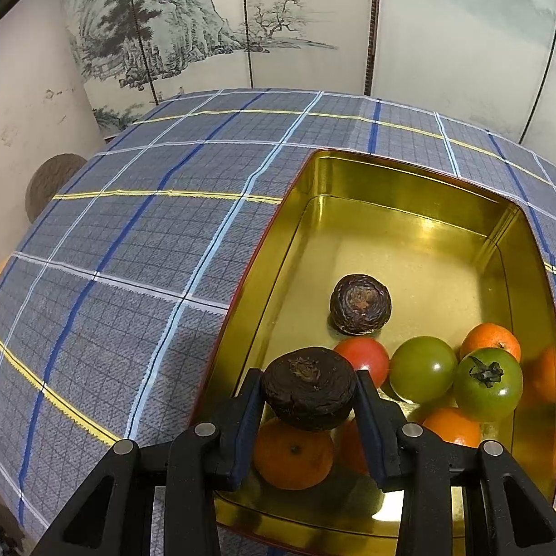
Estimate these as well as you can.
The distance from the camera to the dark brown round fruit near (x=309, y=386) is 9.9 cm.
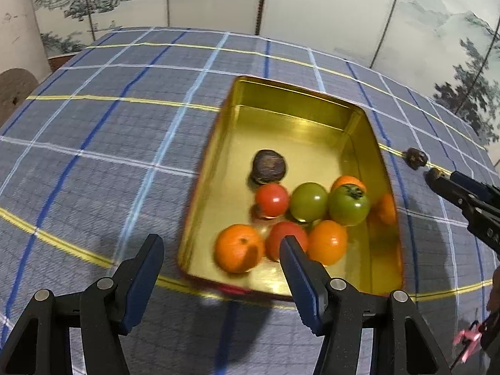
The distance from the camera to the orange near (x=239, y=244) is 15.9 cm.
